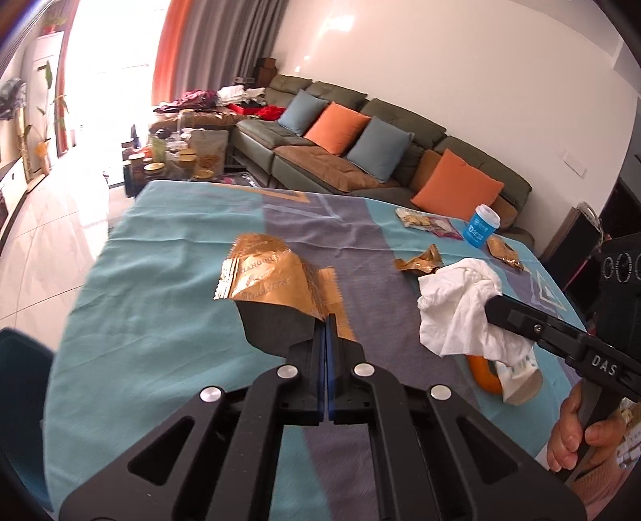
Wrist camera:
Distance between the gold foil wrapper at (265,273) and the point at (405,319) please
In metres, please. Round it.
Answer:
0.17 meters.
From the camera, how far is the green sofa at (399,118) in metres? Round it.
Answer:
1.54 meters.
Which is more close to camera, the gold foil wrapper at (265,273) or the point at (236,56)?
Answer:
The gold foil wrapper at (265,273).
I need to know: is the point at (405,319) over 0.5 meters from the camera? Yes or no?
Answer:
No.
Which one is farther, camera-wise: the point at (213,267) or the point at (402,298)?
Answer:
The point at (402,298).
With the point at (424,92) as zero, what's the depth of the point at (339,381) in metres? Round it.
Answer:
-1.40 meters.
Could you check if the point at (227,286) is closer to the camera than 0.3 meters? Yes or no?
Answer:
Yes.
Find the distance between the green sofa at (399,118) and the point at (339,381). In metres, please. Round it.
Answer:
1.90 meters.
